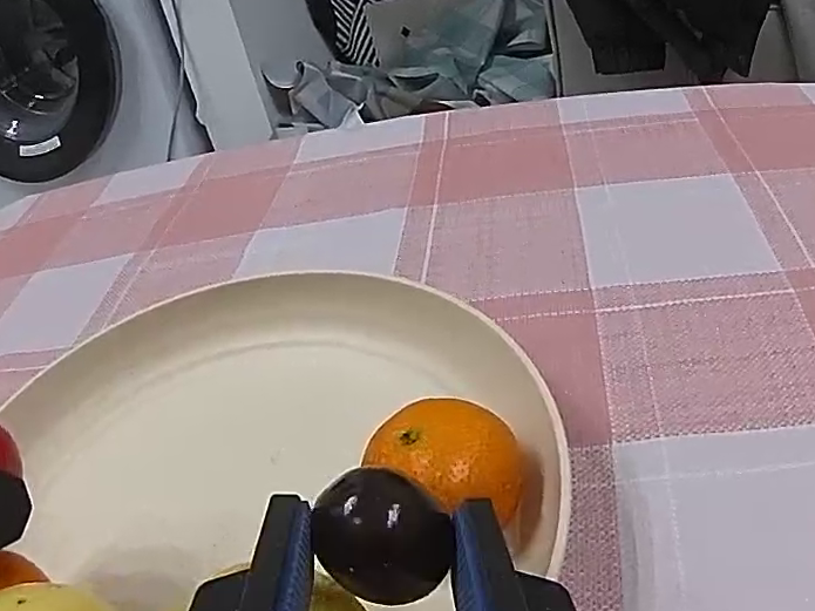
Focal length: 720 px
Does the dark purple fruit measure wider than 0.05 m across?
no
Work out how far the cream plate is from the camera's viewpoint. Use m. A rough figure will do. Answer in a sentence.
The depth is 0.24 m.
